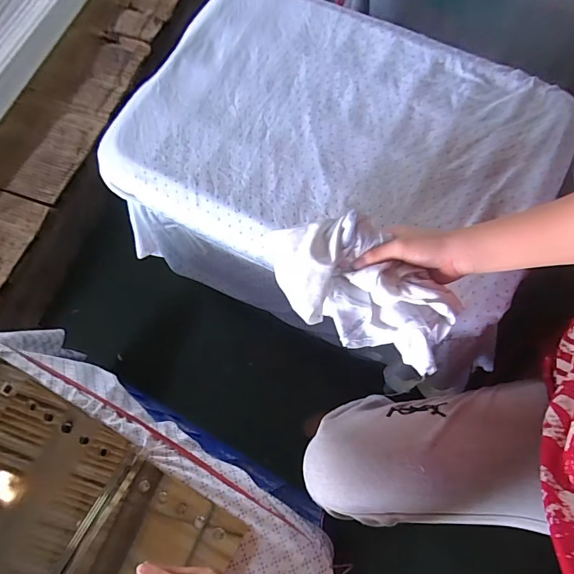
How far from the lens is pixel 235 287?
2.465 feet

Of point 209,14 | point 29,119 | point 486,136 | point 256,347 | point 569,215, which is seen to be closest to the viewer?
point 569,215

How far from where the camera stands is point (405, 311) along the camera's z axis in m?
0.412

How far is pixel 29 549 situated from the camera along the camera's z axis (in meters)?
0.446

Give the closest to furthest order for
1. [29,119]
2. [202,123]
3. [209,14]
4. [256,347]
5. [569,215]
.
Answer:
[569,215], [202,123], [209,14], [256,347], [29,119]

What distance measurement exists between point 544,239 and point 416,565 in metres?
0.673

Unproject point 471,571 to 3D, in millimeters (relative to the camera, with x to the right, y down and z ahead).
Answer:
(352, 541, 680)

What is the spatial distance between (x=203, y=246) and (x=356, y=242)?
11.85 inches

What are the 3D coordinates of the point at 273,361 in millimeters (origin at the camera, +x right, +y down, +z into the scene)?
(-24, 159, 830)

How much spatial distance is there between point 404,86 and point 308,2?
22.0 cm

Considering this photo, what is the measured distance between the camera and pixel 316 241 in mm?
425

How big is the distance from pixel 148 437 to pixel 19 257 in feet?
1.953

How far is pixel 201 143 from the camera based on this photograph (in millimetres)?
629

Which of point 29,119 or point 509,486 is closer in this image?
point 509,486

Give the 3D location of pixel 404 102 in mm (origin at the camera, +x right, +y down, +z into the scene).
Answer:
(176, -263, 619)

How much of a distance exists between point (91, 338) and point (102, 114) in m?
0.506

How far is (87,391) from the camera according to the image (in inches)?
20.74

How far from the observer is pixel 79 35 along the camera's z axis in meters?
1.103

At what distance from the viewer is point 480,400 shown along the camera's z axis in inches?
17.50

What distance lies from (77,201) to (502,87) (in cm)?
84.9

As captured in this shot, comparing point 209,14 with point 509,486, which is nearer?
point 509,486

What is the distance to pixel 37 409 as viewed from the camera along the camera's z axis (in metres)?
0.478
